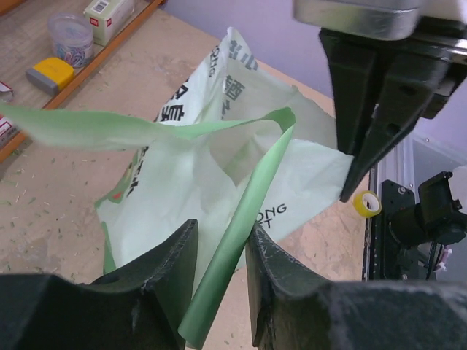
sideways offset of the bag at (177, 170) from fingertips - 28mm left
the bag at (177, 170) camera range - 172mm
